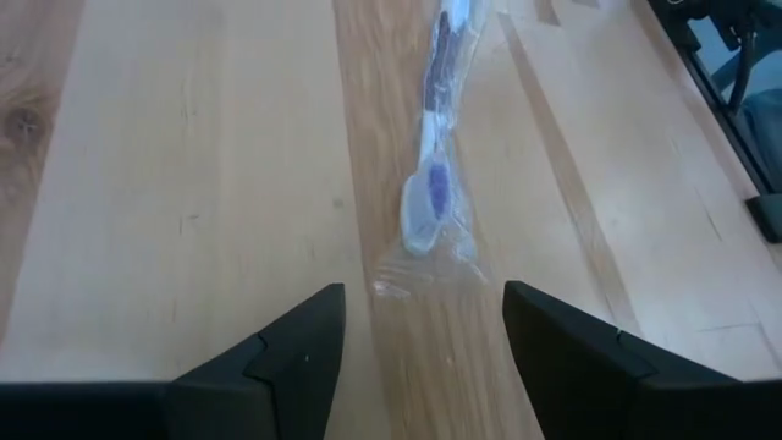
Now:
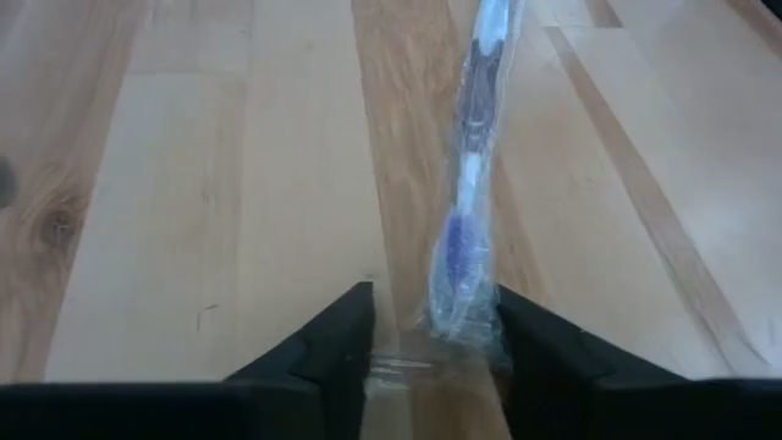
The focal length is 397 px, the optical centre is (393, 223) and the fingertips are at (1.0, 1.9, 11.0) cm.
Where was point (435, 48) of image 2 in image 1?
[403, 13]
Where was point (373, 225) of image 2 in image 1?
[342, 162]
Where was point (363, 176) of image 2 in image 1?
[335, 120]
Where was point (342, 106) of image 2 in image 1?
[318, 55]
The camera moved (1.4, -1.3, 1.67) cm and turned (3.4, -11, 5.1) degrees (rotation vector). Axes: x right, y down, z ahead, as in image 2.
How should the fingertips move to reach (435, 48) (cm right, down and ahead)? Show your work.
In image 1: (403, 13)
Lens distortion: small
Without the rotation = (403, 13) rotated by (-3.4, 11, -5.1) degrees = (461, 35)
Parallax in x = 461 - 435 = 26 px
Pixels from centre = 461 - 393 = 68 px
Depth = (focal length * move right - pixels from centre * move ahead) / parallax = (397 * 1.4 - 68 * 1.67) / 26 = (555.8 - 113.56) / 26 = 442.24 / 26 = 17.0 cm
Right of the camera = (x - centre x) * depth / focal length = (435 - 393) * 17.0 / 397 = 1.8 cm
Down from the camera = (y - centre y) * depth / focal length = (48 - 223) * 17.0 / 397 = -7.5 cm
Offset = (right, down, depth) - fingertips = (1.8, -7.5, 17.0) - (1.0, 1.9, 11.0) = (0.8, -9.4, 6.0) cm
Between the fingers? no
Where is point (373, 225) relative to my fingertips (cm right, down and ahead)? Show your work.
In image 1: (342, 162)
Lens distortion: small
Without the rotation = (342, 162) rotated by (-3.4, 11, -5.1) degrees = (414, 188)
Parallax in x = 414 - 373 = 41 px
Pixels from centre = 414 - 393 = 21 px
Depth = (focal length * move right - pixels from centre * move ahead) / parallax = (397 * 1.4 - 21 * 1.67) / 41 = (555.8 - 35.07) / 41 = 520.73 / 41 = 12.7 cm
Right of the camera = (x - centre x) * depth / focal length = (373 - 393) * 12.7 / 397 = -0.6 cm
Down from the camera = (y - centre y) * depth / focal length = (225 - 223) * 12.7 / 397 = 0.1 cm
Offset = (right, down, depth) - fingertips = (-0.6, 0.1, 12.7) - (1.0, 1.9, 11.0) = (-1.6, -1.8, 1.7) cm
Between the fingers? no
